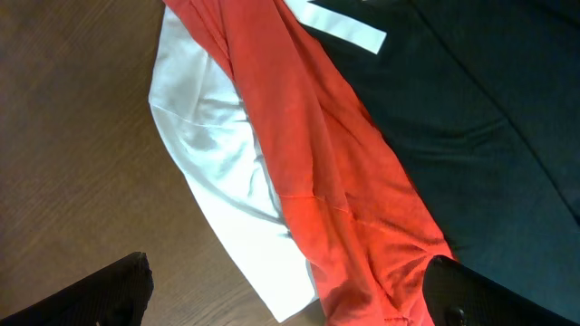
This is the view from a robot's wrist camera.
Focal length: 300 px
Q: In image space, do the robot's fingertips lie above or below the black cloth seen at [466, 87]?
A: below
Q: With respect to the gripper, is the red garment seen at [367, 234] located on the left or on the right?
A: right
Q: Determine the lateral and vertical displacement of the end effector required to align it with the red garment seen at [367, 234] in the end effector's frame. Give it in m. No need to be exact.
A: right by 0.06; down by 0.07
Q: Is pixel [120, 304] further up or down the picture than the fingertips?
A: down
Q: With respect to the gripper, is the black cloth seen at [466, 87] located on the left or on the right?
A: right
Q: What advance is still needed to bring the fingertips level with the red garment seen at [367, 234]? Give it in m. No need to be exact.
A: 0.11
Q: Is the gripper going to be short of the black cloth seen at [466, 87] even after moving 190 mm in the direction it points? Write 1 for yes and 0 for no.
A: 0
